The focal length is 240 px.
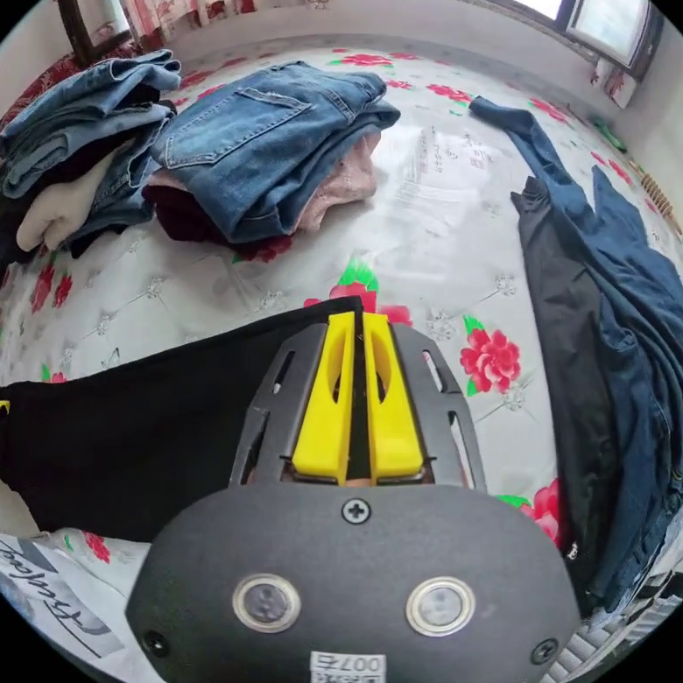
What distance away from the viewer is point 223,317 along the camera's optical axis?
0.299 meters

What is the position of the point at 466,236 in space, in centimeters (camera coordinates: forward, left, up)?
(32.6, -19.3, 15.8)

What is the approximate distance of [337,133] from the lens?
0.253m

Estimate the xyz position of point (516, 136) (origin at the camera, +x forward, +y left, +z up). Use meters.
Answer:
(0.416, -0.486, 0.556)

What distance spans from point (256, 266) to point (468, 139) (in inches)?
22.11

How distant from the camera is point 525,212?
0.328 m

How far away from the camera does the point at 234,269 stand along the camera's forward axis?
316mm

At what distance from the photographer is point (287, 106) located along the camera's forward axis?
218 mm

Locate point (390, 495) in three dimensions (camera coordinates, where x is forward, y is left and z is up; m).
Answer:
(0.050, -0.011, -0.035)

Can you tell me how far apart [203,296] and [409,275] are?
284 millimetres

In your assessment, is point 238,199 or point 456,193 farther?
point 456,193

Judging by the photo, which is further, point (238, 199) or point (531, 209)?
point (531, 209)

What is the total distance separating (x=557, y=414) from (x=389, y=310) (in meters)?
0.276

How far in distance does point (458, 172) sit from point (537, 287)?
0.867ft

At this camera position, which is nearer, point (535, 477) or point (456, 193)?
point (535, 477)

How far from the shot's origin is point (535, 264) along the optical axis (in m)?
0.302

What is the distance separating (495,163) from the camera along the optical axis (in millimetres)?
380

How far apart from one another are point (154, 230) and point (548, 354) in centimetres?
67.3

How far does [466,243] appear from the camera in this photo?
322 millimetres

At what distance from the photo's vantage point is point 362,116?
269 mm

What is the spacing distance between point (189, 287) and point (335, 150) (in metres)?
0.280
